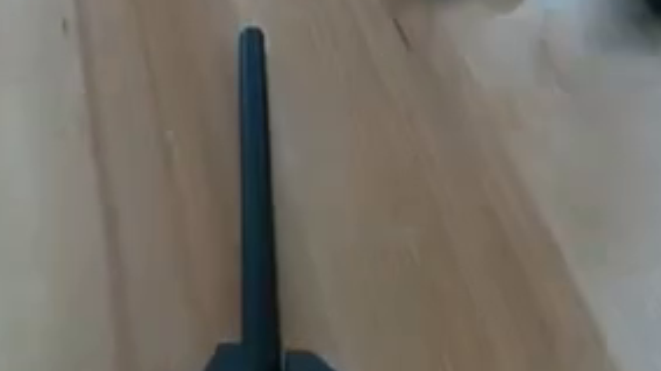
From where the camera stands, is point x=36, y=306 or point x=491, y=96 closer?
Point x=36, y=306.
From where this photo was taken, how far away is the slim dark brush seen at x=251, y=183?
5in.
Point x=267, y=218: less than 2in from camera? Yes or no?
No.
